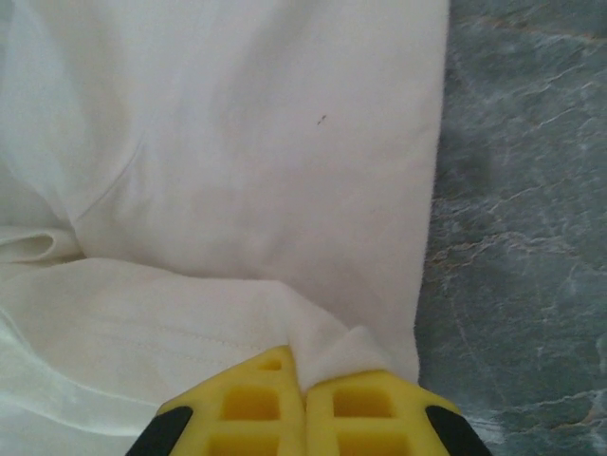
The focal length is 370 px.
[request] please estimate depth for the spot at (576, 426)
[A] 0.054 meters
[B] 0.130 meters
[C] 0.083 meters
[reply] B
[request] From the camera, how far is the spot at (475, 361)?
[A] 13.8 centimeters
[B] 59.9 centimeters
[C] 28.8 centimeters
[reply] A
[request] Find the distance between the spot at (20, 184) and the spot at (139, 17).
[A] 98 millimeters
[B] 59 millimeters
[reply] A
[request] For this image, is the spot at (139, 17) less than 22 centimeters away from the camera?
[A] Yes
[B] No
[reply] A
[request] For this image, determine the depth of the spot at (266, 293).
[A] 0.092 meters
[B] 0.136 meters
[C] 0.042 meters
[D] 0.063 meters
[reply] B
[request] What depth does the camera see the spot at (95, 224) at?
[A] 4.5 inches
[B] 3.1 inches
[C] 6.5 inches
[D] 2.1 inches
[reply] C
